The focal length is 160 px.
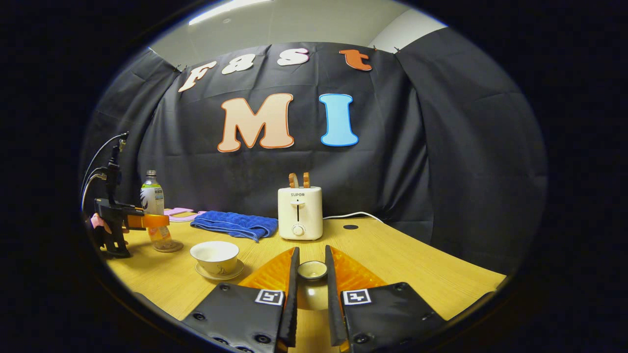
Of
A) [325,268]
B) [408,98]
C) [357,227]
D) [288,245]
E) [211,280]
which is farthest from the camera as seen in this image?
[408,98]

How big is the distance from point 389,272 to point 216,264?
31.4cm

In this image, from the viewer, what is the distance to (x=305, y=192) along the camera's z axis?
1.488 feet

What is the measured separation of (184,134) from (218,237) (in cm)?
79.5

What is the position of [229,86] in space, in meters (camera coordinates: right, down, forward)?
(-0.508, -0.645, 0.690)

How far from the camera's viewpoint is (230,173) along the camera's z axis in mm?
722

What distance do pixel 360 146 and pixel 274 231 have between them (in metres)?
0.566

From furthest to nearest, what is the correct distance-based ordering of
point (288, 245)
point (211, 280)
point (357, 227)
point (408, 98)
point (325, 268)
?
point (408, 98), point (357, 227), point (288, 245), point (211, 280), point (325, 268)

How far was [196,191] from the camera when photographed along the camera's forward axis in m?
0.730

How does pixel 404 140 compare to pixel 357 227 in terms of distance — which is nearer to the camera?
pixel 357 227

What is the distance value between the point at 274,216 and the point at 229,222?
259 mm

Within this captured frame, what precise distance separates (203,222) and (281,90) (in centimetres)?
80.3

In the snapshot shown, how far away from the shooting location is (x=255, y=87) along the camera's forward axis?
690mm

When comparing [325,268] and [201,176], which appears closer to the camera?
[325,268]

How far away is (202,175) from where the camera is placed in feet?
2.370

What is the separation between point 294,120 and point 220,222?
23.88 inches

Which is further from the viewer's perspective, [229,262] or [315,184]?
[315,184]

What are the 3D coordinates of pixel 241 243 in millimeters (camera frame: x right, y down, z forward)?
(-217, 218, 401)

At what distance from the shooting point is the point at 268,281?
3.18 inches

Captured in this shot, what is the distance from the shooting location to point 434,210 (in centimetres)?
59.9

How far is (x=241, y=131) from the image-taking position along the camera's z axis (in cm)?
68.9

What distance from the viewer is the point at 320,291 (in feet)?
0.286

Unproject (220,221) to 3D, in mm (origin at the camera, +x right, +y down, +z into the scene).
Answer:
(-362, 185, 514)
